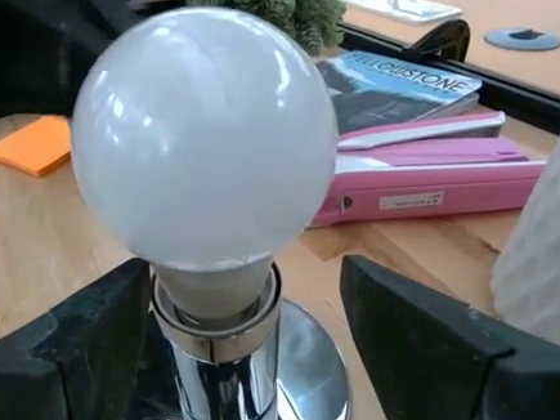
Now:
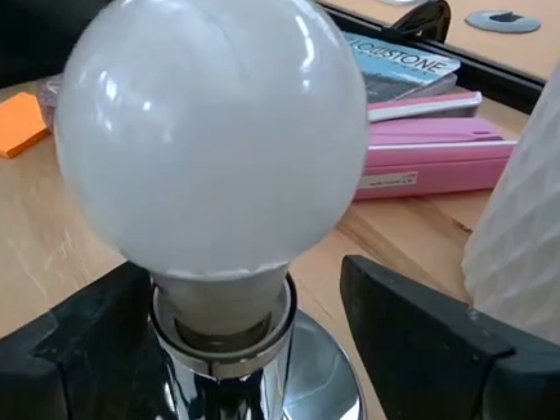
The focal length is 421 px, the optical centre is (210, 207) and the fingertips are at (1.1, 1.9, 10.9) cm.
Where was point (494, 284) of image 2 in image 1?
[526, 305]
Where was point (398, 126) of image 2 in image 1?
[421, 147]
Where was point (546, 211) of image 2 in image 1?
out of view
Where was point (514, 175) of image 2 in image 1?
[543, 198]
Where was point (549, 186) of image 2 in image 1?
out of view
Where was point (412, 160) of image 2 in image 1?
[436, 180]
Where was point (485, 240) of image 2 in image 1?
[515, 261]
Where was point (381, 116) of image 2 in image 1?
[404, 137]
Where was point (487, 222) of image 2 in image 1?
[516, 243]
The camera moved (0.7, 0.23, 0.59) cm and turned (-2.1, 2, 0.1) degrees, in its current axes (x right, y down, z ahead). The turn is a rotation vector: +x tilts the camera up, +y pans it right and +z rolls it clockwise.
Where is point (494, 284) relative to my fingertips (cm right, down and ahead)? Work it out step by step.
Match in image 1: (526, 305)
Lens distortion: small
Without the rotation = (526, 305) rotated by (2.1, -2, -0.1) degrees = (501, 286)
Disparity in x = 501 - 494 = 7 px, too small to triangulate
Depth by eye ~ 16.8 cm
Right of the camera ~ 11.5 cm
Down from the camera ~ 3.1 cm
From the fingertips = (right, down, depth) - fingertips = (11.5, 3.1, 16.8) - (1.1, 1.9, 10.9) = (10.4, 1.2, 5.9) cm
Would closing now pinch that exact spot? no
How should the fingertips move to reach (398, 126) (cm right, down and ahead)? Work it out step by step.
Match in image 1: (421, 147)
Lens distortion: small
Without the rotation = (421, 147) rotated by (2.1, -2, -0.1) degrees = (404, 132)
Disparity in x = 404 - 398 = 6 px, too small to triangulate
Depth by eye ~ 26.2 cm
Right of the camera = (x - centre x) * depth / focal length = (398 - 210) * 26.2 / 421 = 11.7 cm
Down from the camera = (y - centre y) * depth / focal length = (126 - 207) * 26.2 / 421 = -5.0 cm
From the fingertips = (right, down, depth) - fingertips = (11.7, -5.0, 26.2) - (1.1, 1.9, 10.9) = (10.6, -6.9, 15.3) cm
Would closing now pinch that exact spot? no
